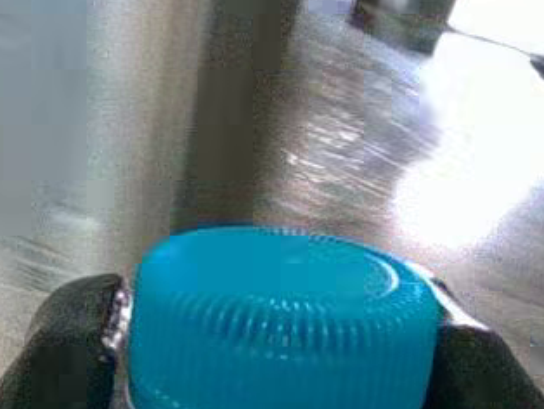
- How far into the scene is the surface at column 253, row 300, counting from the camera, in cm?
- ~6.4 cm
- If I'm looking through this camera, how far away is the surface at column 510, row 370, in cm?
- ~7.2 cm
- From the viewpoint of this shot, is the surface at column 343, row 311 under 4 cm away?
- No
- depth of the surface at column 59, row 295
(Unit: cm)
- ~8.3 cm
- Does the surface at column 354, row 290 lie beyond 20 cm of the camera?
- No
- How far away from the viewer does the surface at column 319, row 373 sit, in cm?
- ~6.2 cm
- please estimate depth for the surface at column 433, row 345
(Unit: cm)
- ~7.2 cm
